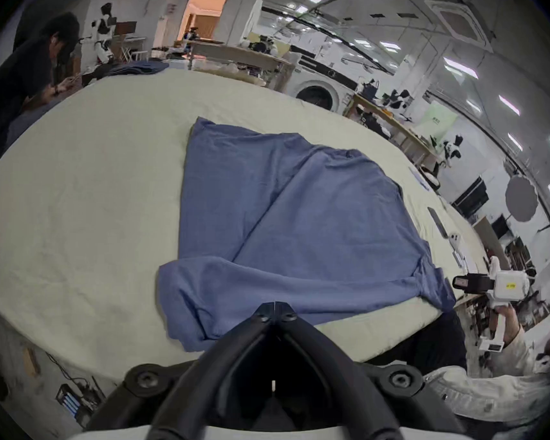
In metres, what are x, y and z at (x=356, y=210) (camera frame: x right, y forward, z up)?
(0.185, 0.390, 0.022)

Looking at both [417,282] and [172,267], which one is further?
[417,282]

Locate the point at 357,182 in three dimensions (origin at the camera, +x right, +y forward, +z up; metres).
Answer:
(0.232, 0.476, 0.106)

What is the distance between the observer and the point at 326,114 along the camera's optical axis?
0.888 m

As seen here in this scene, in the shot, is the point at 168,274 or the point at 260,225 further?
the point at 260,225

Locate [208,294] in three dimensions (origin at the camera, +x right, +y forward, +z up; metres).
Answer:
(-0.072, 0.179, -0.081)

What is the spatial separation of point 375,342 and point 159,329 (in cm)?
29.6

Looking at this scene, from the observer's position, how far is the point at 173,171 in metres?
0.257

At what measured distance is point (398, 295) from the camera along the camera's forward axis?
28.5 centimetres

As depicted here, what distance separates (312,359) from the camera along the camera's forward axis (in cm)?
6.3

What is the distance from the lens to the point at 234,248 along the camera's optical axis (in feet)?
0.741

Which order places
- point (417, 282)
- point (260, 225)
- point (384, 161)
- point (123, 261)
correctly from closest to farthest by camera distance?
point (123, 261) → point (260, 225) → point (417, 282) → point (384, 161)

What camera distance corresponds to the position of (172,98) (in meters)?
0.404

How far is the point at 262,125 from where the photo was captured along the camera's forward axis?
472 millimetres

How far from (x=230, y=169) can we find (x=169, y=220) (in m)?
0.143

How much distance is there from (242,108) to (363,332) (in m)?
0.646

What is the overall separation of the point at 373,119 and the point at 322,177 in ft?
15.541

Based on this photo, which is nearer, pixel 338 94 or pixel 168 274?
pixel 168 274

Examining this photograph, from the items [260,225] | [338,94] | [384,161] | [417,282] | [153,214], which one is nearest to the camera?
[153,214]

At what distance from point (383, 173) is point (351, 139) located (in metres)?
0.286

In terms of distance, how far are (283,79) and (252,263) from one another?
65.67 inches

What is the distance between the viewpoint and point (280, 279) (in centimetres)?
22.2

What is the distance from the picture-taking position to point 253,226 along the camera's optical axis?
0.258m
